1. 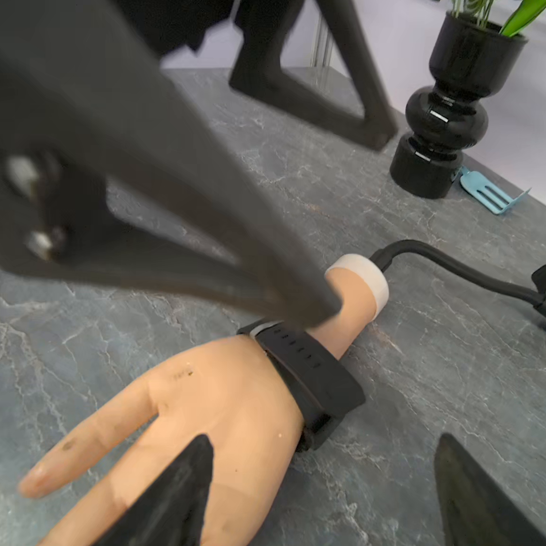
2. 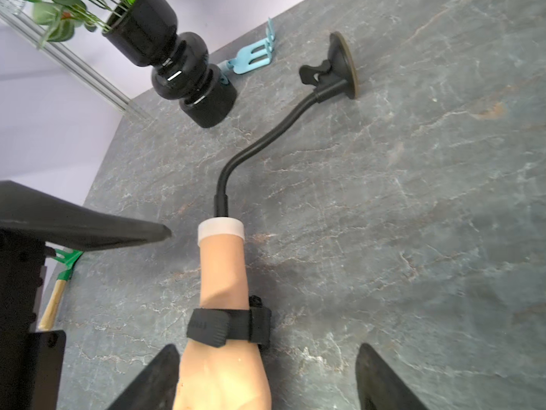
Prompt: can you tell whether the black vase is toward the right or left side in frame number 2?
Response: left

